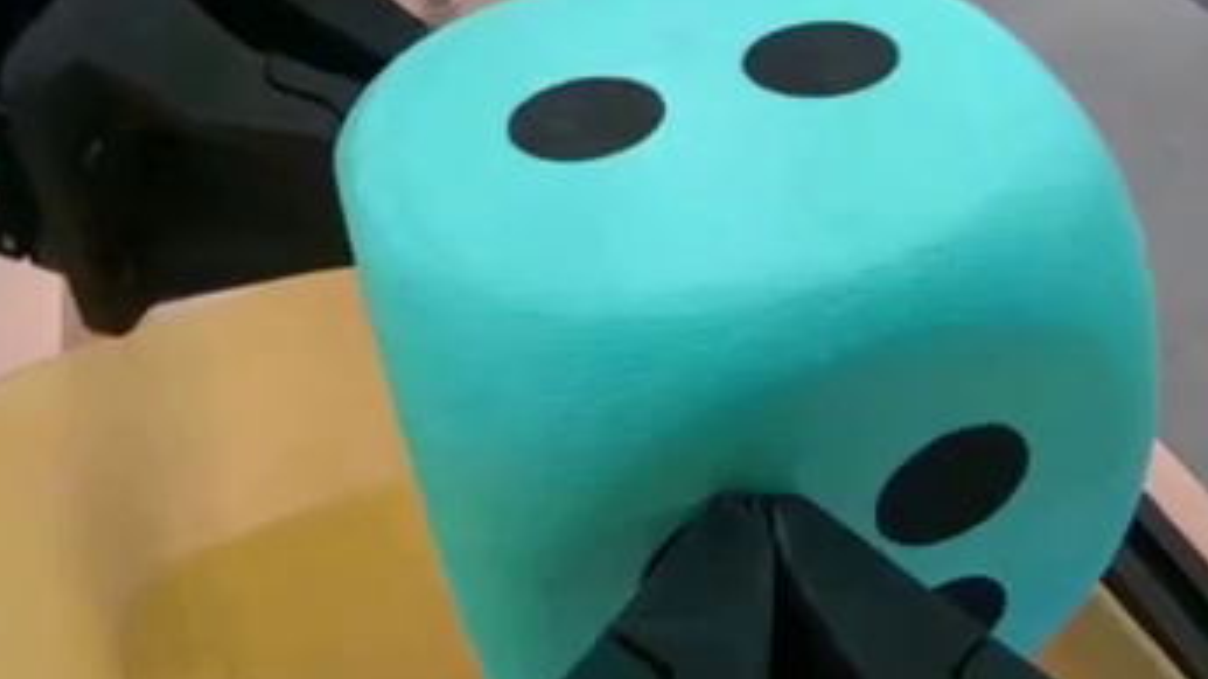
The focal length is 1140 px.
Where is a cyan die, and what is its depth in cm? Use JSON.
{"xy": [747, 236], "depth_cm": 10.5}
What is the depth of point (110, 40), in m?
0.149
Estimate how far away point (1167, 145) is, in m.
1.734
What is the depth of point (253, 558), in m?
0.288
